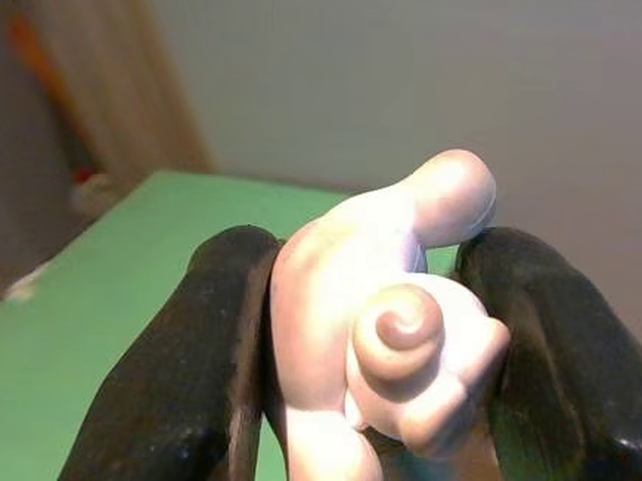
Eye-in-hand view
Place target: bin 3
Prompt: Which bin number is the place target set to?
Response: Bin 3

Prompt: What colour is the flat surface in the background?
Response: Green

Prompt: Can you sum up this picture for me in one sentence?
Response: Two dark gripper fingers hold a small, pale, rounded figure with a swirl on it above a green surface.

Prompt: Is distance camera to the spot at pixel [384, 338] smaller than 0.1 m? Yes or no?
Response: Yes.

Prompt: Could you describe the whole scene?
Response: A pale, glossy figure with a spiral shape on its front is pinched between two black gripper fingers. Behind it is a blurry green surface with a plain greyish wall beyond. Some brown and orange shapes are out of focus at the upper left.

